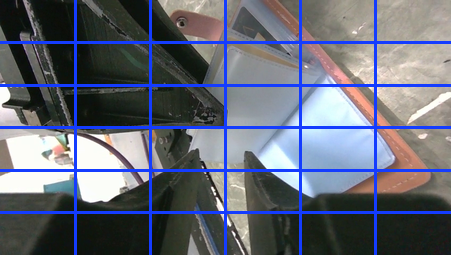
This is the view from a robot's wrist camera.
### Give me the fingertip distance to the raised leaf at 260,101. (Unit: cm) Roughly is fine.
Around 4 cm

